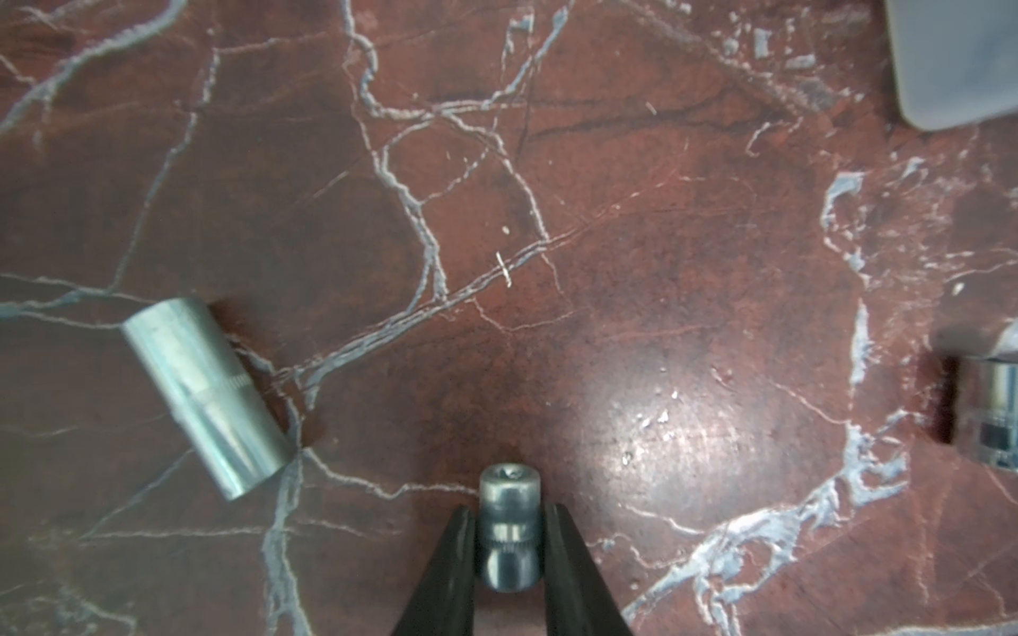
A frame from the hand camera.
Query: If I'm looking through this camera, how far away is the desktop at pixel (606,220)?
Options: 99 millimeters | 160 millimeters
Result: 99 millimeters
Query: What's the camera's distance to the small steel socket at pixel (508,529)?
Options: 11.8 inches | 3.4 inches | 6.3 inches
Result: 3.4 inches
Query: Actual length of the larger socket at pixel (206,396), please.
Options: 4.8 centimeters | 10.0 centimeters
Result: 4.8 centimeters
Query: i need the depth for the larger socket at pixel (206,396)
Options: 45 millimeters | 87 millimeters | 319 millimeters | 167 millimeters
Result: 87 millimeters
